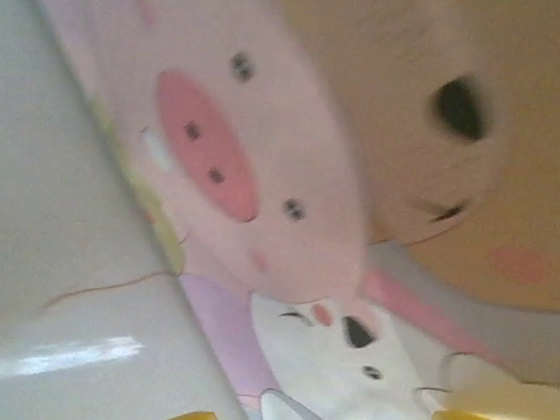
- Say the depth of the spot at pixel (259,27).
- about 7.3 cm
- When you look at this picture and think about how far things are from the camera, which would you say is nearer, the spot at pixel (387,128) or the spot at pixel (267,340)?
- the spot at pixel (387,128)
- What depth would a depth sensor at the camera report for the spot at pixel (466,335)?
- about 7.5 cm
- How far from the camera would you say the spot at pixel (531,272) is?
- about 6.2 cm
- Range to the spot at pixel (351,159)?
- about 7.2 cm
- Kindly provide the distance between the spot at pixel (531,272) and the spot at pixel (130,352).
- about 10.4 cm
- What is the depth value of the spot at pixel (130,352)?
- about 13.4 cm
